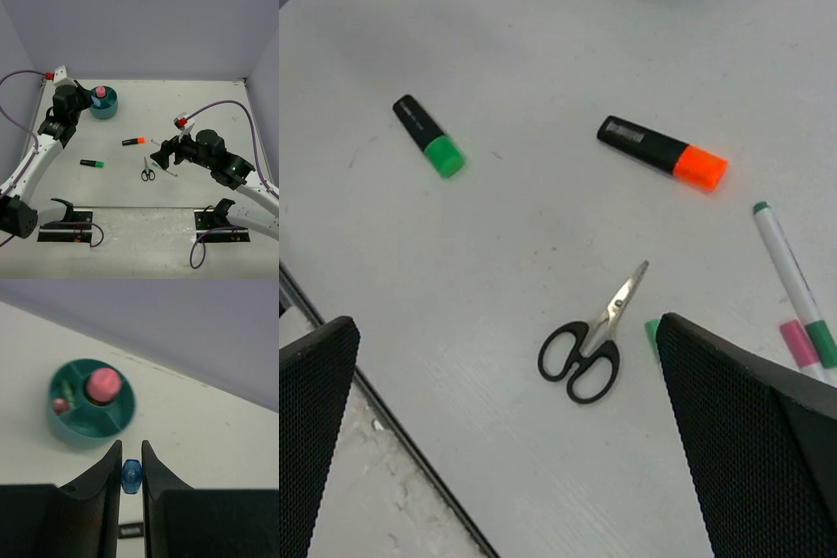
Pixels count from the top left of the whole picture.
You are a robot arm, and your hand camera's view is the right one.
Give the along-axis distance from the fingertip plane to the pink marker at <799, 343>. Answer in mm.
87 mm
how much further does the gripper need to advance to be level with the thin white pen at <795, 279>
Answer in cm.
13.0 cm
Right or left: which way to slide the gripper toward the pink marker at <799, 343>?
Right
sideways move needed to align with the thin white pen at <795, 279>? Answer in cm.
Right: 19.8 cm
